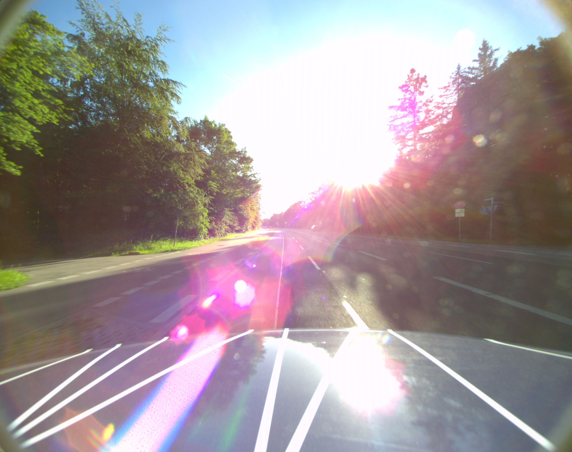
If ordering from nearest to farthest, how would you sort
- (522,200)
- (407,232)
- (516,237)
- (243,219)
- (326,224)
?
(516,237), (522,200), (407,232), (243,219), (326,224)

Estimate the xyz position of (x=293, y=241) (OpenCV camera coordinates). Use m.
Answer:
(0.70, 1.35, 21.10)

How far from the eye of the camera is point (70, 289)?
554 cm

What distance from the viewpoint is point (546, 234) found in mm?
16543

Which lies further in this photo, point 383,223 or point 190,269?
point 383,223

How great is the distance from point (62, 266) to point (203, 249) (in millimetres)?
6990

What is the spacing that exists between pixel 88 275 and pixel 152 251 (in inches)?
256

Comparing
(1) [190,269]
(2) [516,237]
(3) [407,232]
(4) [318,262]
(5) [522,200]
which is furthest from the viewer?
(3) [407,232]

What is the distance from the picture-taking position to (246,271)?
7732 mm

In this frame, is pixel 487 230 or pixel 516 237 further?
pixel 487 230

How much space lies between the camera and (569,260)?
8.27 metres

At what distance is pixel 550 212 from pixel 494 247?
10731 millimetres

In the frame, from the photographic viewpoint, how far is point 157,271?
25.3 feet

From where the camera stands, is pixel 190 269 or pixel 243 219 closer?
pixel 190 269

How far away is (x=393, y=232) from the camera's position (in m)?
29.6

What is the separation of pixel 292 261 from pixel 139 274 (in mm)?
5998

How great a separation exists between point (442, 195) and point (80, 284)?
83.7 ft

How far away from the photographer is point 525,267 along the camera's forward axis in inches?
272

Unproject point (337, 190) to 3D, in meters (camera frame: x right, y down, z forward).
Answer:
(14.16, -10.40, 55.89)

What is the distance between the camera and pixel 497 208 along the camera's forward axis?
16.4 metres

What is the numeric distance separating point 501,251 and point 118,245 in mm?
23145

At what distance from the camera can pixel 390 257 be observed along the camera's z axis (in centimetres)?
952

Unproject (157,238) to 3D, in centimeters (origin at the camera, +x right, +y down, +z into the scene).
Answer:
(-1019, 79, 1576)
